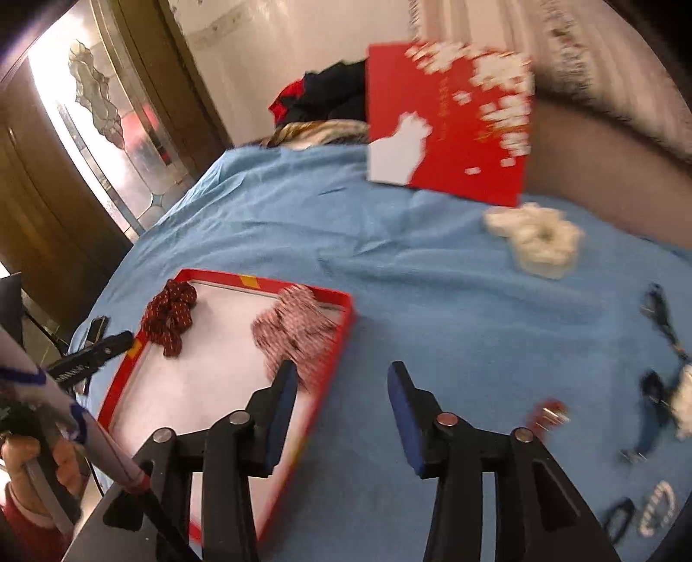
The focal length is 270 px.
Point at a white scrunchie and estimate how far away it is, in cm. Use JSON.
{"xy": [536, 238], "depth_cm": 22.7}
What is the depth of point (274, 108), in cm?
68.2
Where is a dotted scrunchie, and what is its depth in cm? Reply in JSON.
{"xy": [171, 314], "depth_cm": 26.7}
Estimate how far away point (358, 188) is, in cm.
39.2
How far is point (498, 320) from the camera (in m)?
0.212
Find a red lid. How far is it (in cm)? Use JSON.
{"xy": [450, 121], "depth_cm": 27.7}
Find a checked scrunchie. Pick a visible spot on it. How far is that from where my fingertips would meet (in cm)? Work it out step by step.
Where the fingertips would meet: pixel (344, 370), depth ≈ 12.9 cm
Checked scrunchie: pixel (294, 333), depth ≈ 21.1 cm
Forward = object depth - fingertip depth = 21.1 - 12.9 = 8.2 cm
Right of the fingertips ≈ -3.9 cm
Down from the fingertips ≈ -0.8 cm
Distance = √(forward² + right² + down²) = √(8.2² + (-3.9)² + (-0.8)²) = 9.1 cm
